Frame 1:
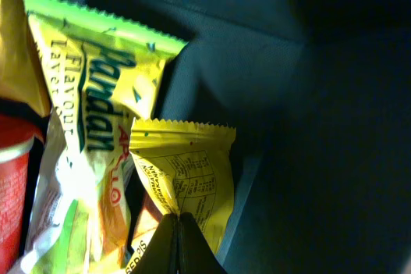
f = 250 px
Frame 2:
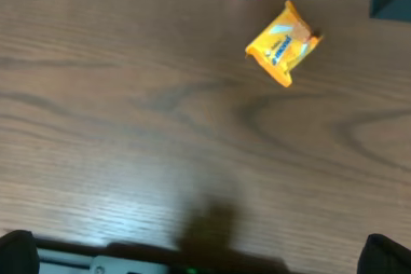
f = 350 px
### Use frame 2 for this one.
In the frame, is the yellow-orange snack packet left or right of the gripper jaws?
Right

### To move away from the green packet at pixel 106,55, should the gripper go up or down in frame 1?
Down

